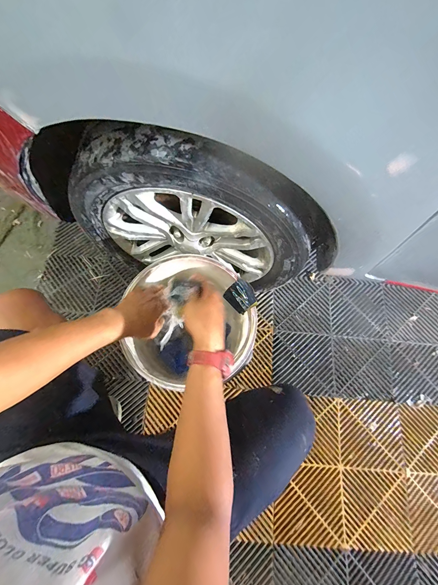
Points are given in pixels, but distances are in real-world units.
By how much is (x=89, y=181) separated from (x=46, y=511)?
0.469 m

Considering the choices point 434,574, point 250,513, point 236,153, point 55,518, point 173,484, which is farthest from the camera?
point 434,574

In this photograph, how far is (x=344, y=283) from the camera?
0.948m

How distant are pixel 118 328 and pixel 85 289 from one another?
0.498m

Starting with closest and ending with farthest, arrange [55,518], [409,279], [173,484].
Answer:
1. [55,518]
2. [173,484]
3. [409,279]

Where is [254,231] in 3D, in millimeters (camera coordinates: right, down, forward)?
(71, -121, 527)

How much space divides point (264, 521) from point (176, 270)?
0.750 meters

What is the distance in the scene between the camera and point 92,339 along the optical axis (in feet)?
1.437

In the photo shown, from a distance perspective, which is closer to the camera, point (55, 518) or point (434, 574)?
point (55, 518)

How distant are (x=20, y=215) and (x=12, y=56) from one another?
1.891 feet

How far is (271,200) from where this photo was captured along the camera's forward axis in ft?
1.445

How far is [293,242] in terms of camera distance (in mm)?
526

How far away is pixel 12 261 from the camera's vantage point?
3.064ft

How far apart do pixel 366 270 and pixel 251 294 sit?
0.263 metres

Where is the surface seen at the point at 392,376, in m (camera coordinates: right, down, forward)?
(0.572, 0.274, 0.860)

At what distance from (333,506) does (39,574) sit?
829 millimetres

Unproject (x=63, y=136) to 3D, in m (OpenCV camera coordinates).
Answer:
(-0.433, -0.436, 0.753)

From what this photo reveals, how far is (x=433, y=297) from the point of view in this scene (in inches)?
37.18

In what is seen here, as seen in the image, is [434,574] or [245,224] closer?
[245,224]

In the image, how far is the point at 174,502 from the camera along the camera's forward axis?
1.087 ft

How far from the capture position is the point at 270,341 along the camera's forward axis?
2.873 ft

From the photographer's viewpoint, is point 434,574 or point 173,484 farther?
point 434,574

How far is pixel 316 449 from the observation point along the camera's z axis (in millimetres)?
790
